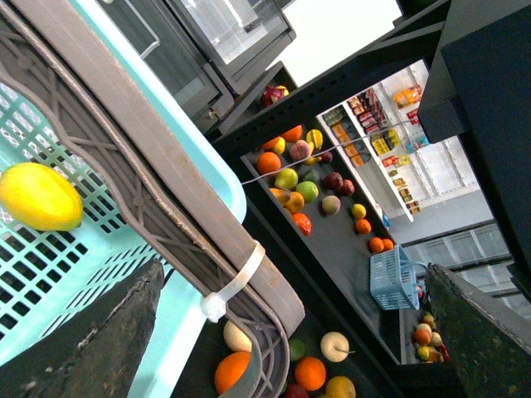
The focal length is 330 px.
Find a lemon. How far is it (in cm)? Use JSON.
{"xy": [38, 196], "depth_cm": 31.3}
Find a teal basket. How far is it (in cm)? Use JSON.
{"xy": [222, 181], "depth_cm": 32.6}
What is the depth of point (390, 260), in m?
1.590
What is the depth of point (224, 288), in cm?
11.6
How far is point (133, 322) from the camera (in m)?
0.084
